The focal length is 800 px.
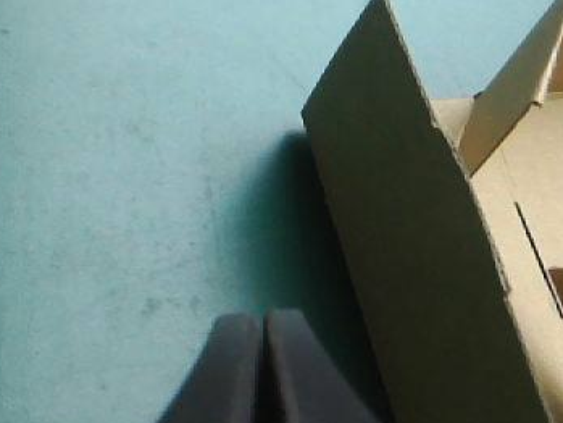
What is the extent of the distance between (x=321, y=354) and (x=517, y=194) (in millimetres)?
348

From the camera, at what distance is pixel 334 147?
36.5 cm

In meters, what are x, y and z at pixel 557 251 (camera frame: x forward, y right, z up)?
(0.418, 0.141, -0.020)

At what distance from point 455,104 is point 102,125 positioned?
0.621 feet

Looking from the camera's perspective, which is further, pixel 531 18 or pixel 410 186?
pixel 531 18

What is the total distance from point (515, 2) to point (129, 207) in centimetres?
30.7

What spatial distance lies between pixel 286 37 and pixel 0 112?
15.9 centimetres

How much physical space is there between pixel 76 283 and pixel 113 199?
43 mm

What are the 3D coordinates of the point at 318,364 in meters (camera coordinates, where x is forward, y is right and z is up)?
(0.100, 0.005, -0.019)

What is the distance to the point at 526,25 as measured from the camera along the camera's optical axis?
51.2cm

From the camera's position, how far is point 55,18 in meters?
0.382

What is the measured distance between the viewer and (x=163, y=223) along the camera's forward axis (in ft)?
1.155

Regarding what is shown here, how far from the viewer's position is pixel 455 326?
300mm

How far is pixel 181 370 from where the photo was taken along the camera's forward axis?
0.325 meters

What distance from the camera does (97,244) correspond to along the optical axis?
33.7 cm

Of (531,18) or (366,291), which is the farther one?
(531,18)

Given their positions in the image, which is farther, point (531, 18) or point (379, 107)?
point (531, 18)

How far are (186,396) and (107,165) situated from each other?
0.274 meters

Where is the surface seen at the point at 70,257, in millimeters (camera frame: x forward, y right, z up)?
(330, -88, -19)

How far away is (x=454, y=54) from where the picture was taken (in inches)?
18.62

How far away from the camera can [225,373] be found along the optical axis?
0.097m
